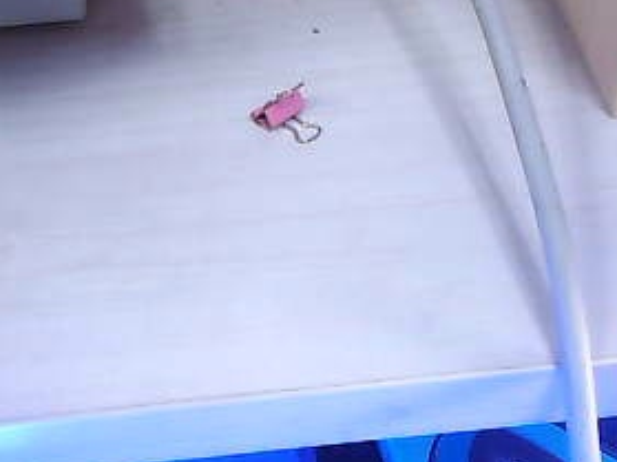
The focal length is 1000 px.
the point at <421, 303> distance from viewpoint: 10.8 inches
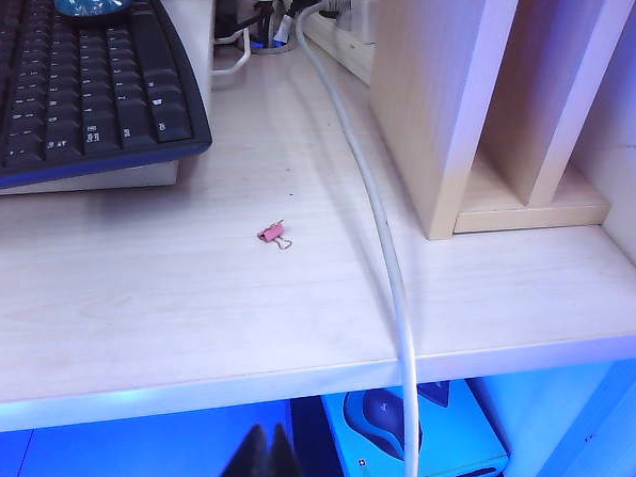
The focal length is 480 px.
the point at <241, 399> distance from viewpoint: 9.8 inches
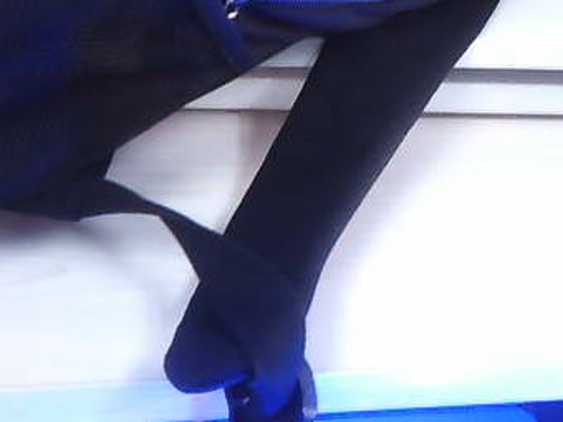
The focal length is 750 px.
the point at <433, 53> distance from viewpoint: 13.5 inches
